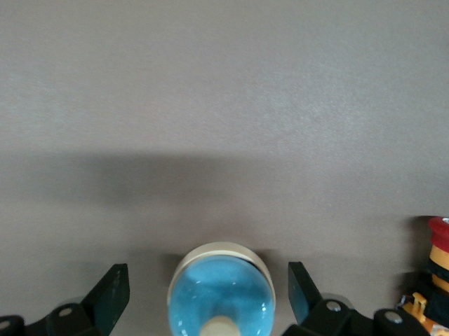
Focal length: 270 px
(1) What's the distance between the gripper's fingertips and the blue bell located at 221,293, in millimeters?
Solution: about 34 millimetres
